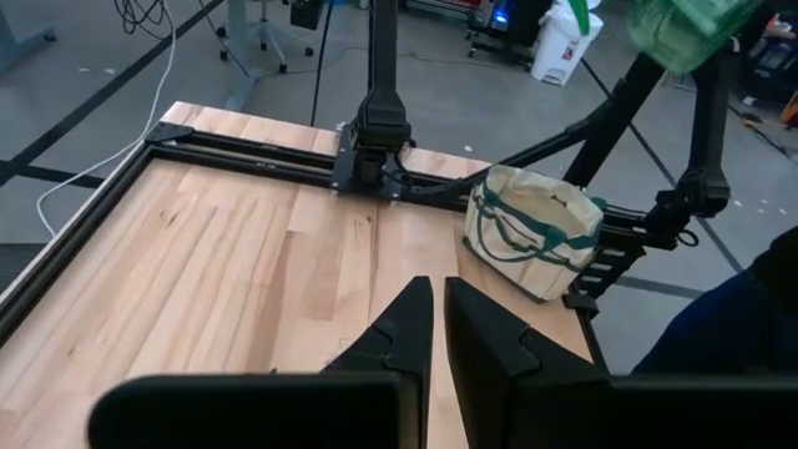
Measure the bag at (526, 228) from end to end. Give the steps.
Real size ≈ 19.2 cm
Edges: (470, 200), (590, 260)
Apparent size = √((590 − 470)² + (260 − 200)²) = 134 px
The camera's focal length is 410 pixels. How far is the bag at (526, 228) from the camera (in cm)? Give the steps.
Depth = focal length × real size / apparent size = 410 × 19.2 / 134 = 58.7 cm
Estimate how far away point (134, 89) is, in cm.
223.3
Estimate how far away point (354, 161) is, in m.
0.704
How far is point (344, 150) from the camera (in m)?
0.767
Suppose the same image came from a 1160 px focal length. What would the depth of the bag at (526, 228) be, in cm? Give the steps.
Depth = focal length × real size / apparent size = 1160 × 19.2 / 134 = 166.2 cm
